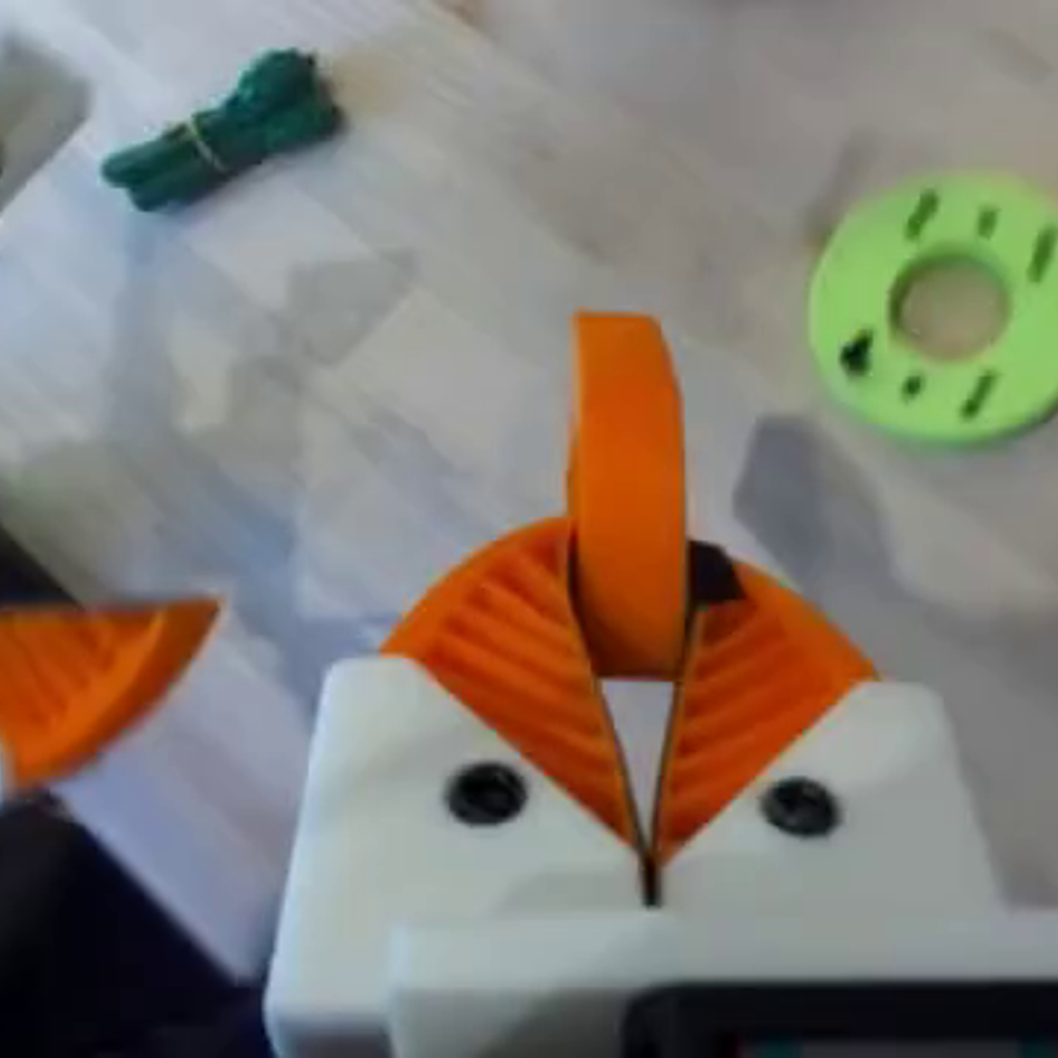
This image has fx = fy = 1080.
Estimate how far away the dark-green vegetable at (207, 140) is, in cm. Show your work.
Actual size ~ 9.6 cm
Edges: (114, 187), (327, 81)
Size in the image = sqrt((327 - 114)**2 + (187 - 81)**2) = 238 px
Depth = focal length * actual size / size in the image = 1080 * 9.6 / 238 = 43.6 cm
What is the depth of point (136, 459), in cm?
44.7
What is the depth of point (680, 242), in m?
0.384
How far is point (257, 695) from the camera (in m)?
0.425
